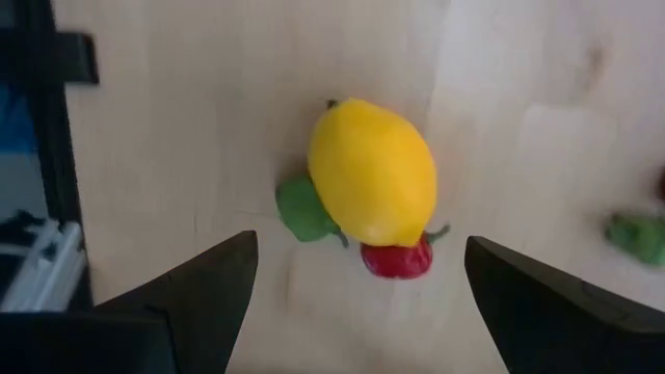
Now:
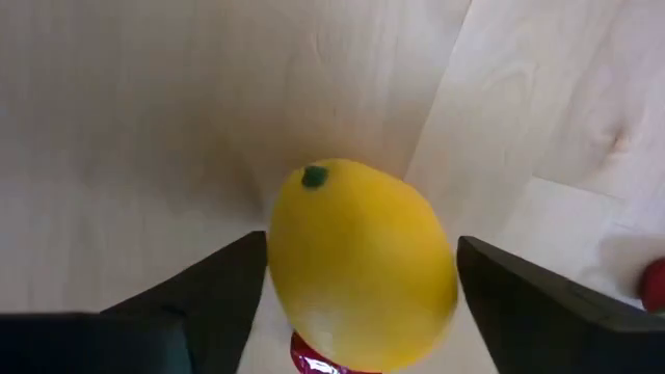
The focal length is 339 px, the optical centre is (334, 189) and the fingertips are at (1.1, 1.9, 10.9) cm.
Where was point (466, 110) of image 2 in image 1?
[466, 52]
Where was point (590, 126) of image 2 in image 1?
[571, 53]
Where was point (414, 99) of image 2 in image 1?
[427, 47]
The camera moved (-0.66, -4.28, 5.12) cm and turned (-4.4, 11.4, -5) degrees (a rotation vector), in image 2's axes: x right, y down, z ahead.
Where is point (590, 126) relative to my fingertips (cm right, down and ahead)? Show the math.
Same point in image 1: (571, 53)
Lens distortion: small
Without the rotation = (571, 53) rotated by (4.4, -11.4, 5) degrees = (498, 56)
Disparity in x = 498 − 590 = -92 px
Pixels from centre = 498 − 334 = 164 px
Depth = (focal length × move right − pixels from centre × move ahead) / disparity = (339 × (-0.66) − 164 × 5.12) / (-92) = (-223.74 − 839.68) / (-92) = -1063.42 / (-92) = 11.6 cm
Right of the camera = (x − centre x) × depth / focal length = (590 − 334) × 11.6 / 339 = 8.8 cm
Down from the camera = (y − centre y) × depth / focal length = (126 − 189) × 11.6 / 339 = -2.2 cm
From the fingertips = (right, down, depth) − fingertips = (8.8, -2.2, 11.6) − (1.1, 1.9, 10.9) = (7.7, -4.1, 0.7) cm
Would closing now pinch that exact spot? no
